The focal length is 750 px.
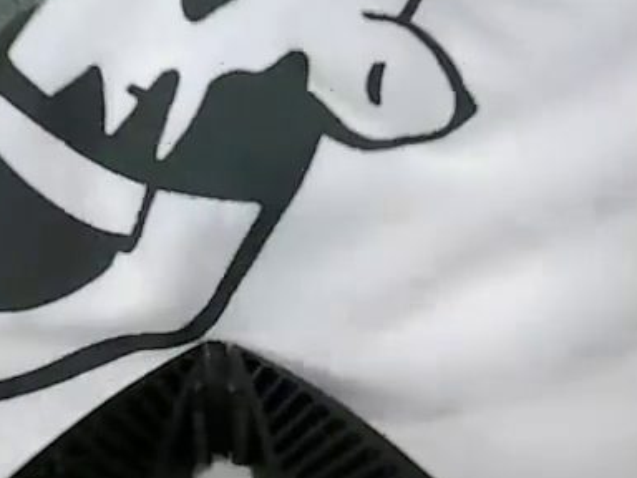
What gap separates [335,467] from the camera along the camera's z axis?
0.323 feet

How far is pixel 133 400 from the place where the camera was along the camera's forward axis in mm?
111

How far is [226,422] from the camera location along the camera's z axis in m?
0.119

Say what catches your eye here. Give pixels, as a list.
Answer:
- white shirt (408, 218)

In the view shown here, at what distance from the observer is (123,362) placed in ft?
0.418

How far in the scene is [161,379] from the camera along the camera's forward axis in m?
0.117

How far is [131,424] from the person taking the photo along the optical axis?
0.106 m

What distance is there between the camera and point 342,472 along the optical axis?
97 mm

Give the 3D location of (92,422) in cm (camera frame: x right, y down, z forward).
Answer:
(-3.2, 2.6, 10.5)

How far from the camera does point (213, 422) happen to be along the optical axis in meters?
0.120
